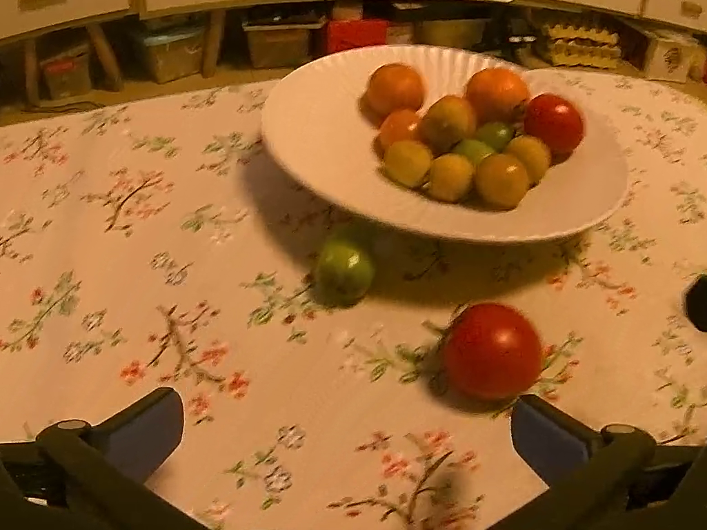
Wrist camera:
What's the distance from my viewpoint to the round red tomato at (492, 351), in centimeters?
18 cm

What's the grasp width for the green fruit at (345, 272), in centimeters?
3 cm

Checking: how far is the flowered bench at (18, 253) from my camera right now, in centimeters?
24 cm

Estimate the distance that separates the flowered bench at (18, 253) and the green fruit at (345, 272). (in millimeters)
178 mm

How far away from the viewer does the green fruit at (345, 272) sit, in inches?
9 in

